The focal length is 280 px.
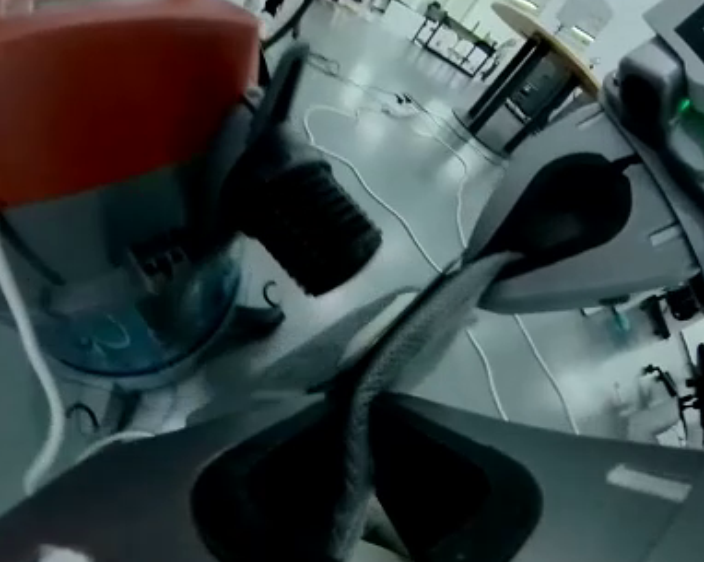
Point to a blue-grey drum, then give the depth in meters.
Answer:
(115, 288), 0.130 meters

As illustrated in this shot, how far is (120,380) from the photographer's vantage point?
10.38 inches

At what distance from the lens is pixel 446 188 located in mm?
1025

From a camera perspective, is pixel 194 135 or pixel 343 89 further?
pixel 343 89

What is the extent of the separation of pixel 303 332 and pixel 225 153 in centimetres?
42.4

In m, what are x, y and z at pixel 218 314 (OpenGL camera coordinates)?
(-0.175, -0.045, -0.347)

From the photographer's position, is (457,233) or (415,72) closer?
(457,233)

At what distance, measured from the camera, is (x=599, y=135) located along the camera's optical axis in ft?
0.300

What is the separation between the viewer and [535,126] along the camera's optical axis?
5.210 ft

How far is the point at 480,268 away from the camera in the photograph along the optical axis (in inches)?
4.99

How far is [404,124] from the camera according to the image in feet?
3.902

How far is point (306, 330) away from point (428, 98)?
5.991ft

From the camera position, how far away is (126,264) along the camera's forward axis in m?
0.125

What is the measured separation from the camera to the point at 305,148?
0.427 feet

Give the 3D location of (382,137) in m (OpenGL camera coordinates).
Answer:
(0.120, 0.566, -1.011)

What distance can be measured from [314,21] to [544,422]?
284.8 centimetres

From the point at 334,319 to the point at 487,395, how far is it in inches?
17.42
